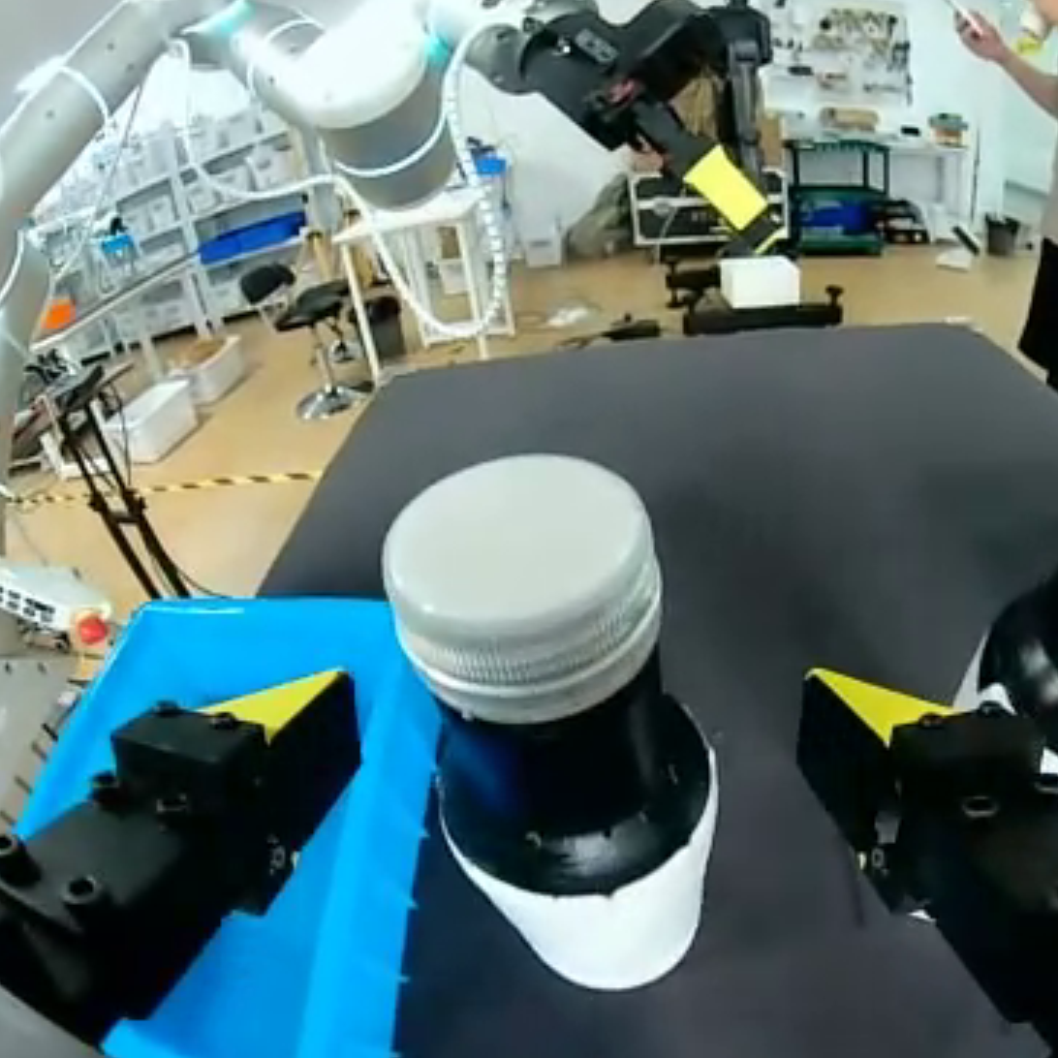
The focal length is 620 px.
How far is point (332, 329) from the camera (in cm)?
292.9
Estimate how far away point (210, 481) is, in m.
2.032
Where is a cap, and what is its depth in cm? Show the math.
Location: (518, 565)
Edges: (397, 621), (656, 557)
Size in the image = √((656 − 397)² + (621 − 557)²) = 267 px
Actual size ≈ 3.6 cm
Distance = focal length × actual size / size in the image = 620 × 3.6 / 267 = 8.4 cm
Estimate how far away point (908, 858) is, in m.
0.062
